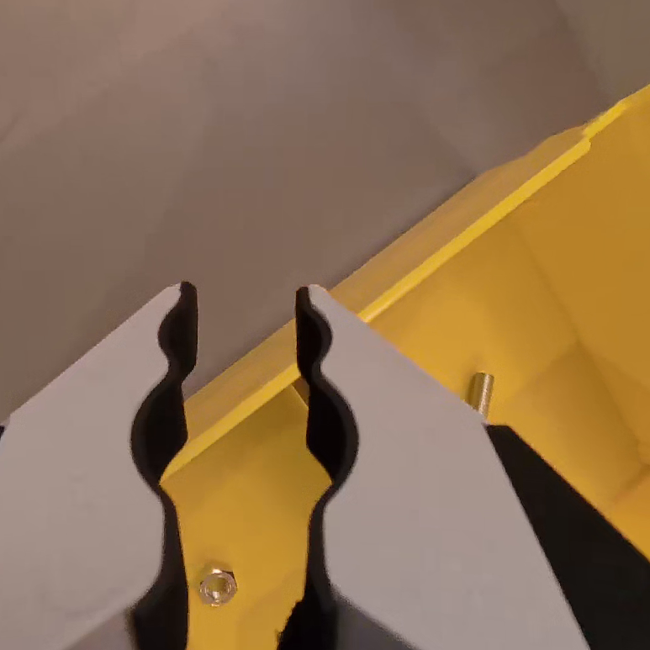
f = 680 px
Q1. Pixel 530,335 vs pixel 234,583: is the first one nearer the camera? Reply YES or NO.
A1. NO

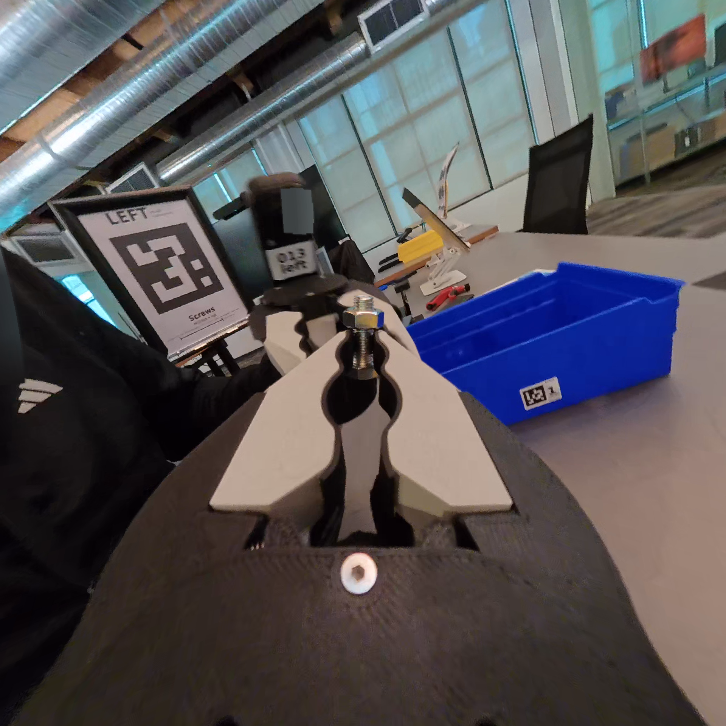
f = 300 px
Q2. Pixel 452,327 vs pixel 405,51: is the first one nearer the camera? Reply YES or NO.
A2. YES

